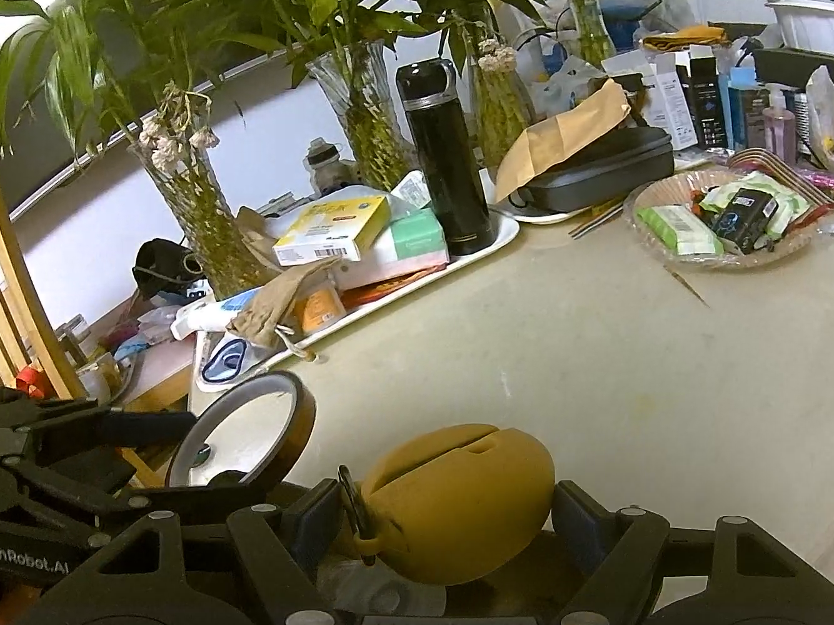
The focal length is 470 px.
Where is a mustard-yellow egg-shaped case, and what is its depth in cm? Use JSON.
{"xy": [461, 499], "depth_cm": 11.6}
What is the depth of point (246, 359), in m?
0.440
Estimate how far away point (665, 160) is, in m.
0.516
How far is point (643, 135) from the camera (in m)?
0.515
